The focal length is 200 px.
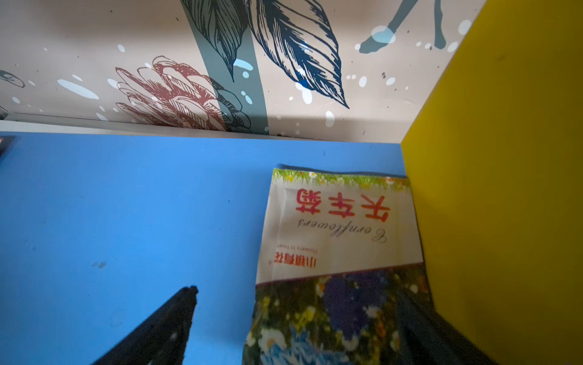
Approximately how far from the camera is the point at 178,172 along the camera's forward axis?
17.4cm

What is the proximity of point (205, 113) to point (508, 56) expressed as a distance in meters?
0.406

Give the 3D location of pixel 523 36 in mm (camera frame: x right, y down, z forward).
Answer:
(82, -48, 72)

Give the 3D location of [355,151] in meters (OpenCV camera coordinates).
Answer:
(0.053, -0.023, 0.173)

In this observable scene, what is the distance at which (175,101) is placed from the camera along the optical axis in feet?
1.241

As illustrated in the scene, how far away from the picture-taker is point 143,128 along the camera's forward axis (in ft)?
1.403

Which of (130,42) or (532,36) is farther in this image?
(130,42)

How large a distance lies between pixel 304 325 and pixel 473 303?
0.082 meters

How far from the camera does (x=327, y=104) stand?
34.3 centimetres

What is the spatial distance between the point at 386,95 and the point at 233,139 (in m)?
0.252

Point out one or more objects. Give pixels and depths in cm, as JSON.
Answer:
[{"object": "seed bag", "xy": [340, 228], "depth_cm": 14.0}]

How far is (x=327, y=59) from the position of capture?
28.7 centimetres

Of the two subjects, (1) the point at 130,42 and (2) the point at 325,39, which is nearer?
(2) the point at 325,39

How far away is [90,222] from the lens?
158 millimetres

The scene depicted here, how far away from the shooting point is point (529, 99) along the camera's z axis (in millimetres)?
70

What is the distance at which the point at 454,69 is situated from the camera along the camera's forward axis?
0.108m

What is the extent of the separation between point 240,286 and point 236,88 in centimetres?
30.2
